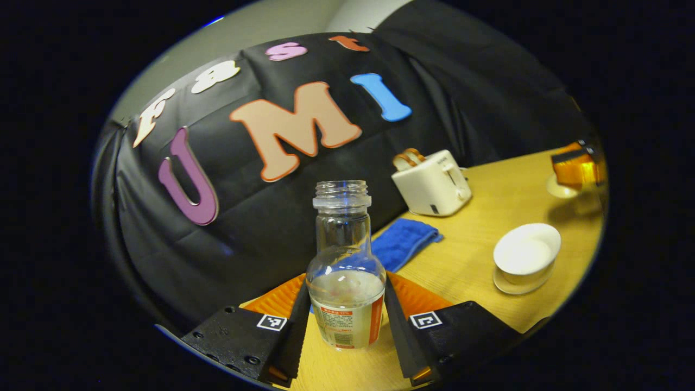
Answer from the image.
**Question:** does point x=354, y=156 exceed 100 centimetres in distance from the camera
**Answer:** No.

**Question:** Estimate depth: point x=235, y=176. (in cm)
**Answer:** 34.8 centimetres.

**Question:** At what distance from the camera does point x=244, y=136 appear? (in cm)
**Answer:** 34.9 centimetres.

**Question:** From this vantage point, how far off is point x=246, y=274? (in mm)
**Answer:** 363 millimetres.

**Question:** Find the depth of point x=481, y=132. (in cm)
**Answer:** 49.6 centimetres.

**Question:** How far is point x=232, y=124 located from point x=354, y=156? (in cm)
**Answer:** 34.5 centimetres.

